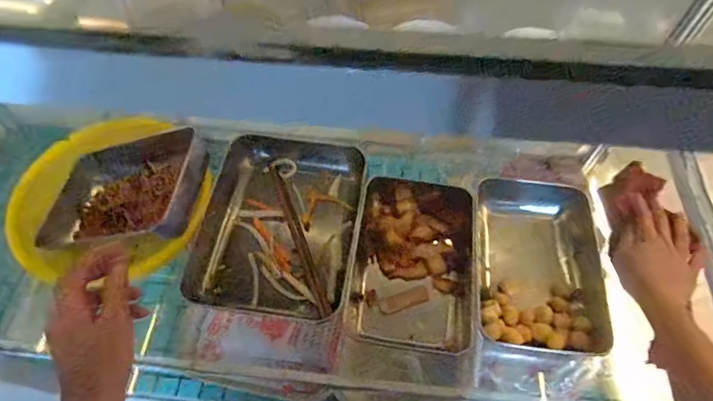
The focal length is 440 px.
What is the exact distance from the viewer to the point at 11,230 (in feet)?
1.67

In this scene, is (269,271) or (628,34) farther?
(628,34)

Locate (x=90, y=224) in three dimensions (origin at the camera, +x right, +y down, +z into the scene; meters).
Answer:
(-0.349, 0.031, 0.582)

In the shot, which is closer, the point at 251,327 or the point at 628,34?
the point at 251,327

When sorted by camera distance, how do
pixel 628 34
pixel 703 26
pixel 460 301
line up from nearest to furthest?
pixel 460 301
pixel 703 26
pixel 628 34

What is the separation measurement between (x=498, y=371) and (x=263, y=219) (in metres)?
0.46

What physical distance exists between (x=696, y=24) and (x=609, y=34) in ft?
0.85

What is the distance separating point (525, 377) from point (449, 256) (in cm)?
30.2

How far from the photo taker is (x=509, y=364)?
2.370 ft

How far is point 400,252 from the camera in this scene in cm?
57.2

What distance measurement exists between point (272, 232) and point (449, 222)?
239mm

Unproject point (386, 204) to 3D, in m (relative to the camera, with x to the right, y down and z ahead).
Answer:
(0.041, 0.006, 0.605)

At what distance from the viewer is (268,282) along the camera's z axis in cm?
56.0

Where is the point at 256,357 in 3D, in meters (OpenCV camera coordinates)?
(-0.172, 0.271, 0.762)

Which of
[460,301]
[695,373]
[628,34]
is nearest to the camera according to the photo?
[695,373]

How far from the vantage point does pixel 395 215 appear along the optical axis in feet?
1.96

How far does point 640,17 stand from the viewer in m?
0.85

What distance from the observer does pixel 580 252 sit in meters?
0.54

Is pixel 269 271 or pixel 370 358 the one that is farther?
pixel 370 358

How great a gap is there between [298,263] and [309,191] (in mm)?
108

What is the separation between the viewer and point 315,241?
0.59 metres

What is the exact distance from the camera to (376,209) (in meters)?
0.60

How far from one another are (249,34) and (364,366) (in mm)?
513
